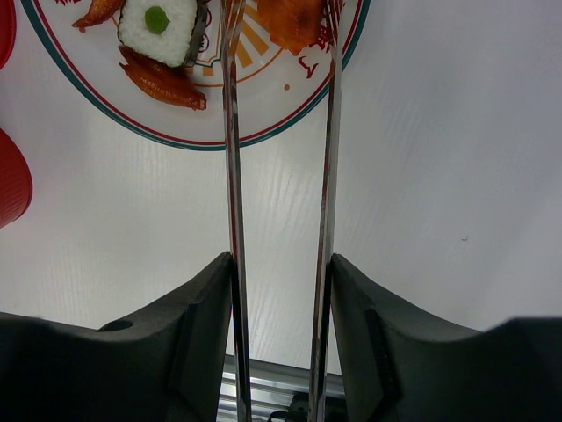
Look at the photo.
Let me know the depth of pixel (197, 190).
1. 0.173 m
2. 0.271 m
2. 0.271 m
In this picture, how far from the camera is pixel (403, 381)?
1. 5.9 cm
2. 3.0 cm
1. 5.9 cm
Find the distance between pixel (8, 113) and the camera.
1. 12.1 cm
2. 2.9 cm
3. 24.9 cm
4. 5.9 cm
3. 24.9 cm
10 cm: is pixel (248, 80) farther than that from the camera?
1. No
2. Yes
2. Yes
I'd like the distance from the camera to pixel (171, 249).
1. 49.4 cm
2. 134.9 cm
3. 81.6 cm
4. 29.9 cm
4. 29.9 cm
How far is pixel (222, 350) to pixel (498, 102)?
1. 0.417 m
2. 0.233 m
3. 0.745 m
2. 0.233 m
